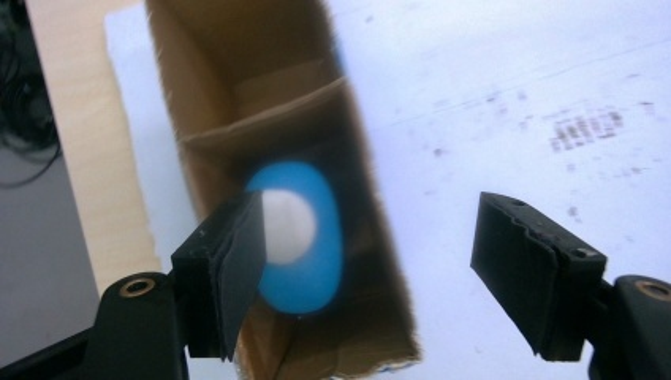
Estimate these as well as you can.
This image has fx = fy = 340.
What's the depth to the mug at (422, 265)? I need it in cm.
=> Not visible.
